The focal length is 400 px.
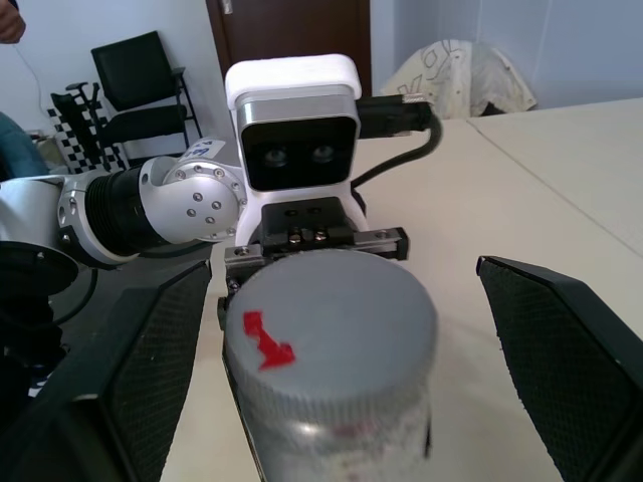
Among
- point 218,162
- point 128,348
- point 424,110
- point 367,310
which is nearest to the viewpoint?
point 128,348

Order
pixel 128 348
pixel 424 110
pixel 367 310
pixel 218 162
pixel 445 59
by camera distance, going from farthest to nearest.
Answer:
pixel 445 59
pixel 218 162
pixel 424 110
pixel 367 310
pixel 128 348

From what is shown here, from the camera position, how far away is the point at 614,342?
0.06 metres

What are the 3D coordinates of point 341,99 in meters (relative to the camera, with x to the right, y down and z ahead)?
(0.009, -0.046, 0.131)

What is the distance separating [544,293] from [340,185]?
104 millimetres

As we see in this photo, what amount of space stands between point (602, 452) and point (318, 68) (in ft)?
0.41

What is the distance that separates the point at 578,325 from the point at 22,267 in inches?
11.46

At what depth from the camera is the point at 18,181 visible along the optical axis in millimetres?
262

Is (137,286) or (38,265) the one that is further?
(38,265)

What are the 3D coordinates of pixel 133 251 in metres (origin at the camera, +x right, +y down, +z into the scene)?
(-0.123, 0.009, 0.269)

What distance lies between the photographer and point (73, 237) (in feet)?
0.83

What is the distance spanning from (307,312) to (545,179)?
0.49m

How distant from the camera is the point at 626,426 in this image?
0.187ft

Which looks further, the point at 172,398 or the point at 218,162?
the point at 218,162

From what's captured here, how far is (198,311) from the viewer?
0.09 m

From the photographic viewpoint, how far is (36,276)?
25.7cm

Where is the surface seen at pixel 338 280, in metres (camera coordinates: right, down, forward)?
(0.005, 0.009, 0.090)

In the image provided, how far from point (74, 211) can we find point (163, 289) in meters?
0.21

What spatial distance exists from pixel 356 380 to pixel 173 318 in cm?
3.6

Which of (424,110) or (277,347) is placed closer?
(277,347)

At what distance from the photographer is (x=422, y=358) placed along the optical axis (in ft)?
0.25

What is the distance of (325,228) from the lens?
0.510 feet

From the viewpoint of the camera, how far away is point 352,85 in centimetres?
13.5
